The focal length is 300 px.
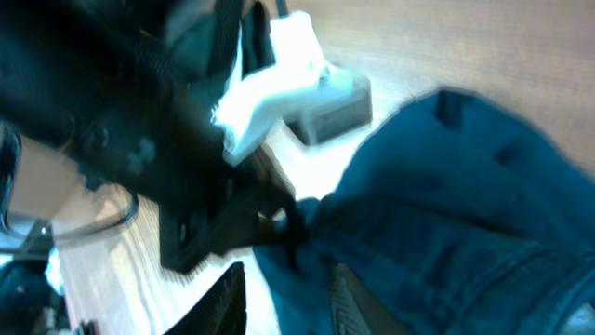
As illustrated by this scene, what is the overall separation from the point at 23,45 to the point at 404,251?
234 mm

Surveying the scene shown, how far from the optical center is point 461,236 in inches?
8.44

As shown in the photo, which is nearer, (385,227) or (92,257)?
(385,227)

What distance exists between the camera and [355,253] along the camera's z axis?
23.2 cm

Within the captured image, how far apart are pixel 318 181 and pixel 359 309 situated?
0.278m

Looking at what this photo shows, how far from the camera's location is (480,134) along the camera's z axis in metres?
0.237

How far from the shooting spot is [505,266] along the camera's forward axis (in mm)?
193

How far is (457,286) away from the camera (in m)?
0.201

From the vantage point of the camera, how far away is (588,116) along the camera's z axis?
227 mm

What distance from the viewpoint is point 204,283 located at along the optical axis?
1.255 feet

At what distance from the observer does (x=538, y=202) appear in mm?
206

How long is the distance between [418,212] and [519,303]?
0.268 feet

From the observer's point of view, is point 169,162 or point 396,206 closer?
point 169,162

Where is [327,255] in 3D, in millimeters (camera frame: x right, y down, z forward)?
(25, 68, 231)

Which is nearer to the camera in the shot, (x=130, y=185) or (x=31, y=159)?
(x=130, y=185)

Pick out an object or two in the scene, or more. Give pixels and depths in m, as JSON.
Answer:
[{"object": "garment", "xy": [447, 205], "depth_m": 0.232}]

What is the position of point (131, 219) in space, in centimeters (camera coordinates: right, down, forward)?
(-28.9, 9.3, 53.2)

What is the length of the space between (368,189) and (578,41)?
0.212 metres
